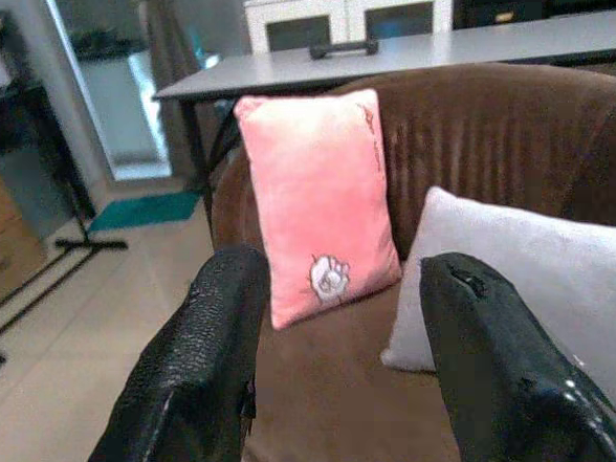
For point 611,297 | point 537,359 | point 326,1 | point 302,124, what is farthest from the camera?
point 326,1

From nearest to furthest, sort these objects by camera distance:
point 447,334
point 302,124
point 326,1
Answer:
point 447,334, point 302,124, point 326,1

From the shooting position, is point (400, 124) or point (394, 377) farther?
point (400, 124)

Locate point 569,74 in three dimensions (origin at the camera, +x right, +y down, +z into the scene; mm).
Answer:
(467, -279, 757)

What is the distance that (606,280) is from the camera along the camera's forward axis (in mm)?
477

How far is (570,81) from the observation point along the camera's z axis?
74.4 centimetres

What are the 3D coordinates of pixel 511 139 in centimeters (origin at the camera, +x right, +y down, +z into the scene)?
(36.7, -16.4, 76.4)

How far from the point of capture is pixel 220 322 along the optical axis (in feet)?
0.221

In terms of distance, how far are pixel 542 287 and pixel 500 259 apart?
58 mm

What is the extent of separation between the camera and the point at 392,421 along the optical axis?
557mm

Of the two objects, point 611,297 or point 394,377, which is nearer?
point 611,297

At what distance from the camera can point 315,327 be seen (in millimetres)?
720

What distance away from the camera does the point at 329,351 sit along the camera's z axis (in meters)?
0.666

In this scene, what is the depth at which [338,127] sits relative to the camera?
714mm

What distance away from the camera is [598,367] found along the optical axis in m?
0.474

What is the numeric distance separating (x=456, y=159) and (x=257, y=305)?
0.793 metres

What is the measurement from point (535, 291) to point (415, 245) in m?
0.177

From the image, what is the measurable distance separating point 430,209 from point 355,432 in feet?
1.083

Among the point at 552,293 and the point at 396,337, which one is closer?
the point at 552,293

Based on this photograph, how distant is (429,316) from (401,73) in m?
0.876

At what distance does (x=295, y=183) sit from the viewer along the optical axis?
0.687 metres

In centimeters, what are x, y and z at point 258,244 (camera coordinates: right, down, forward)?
(-8.8, 2.5, 76.0)

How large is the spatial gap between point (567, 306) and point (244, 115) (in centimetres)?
53.1
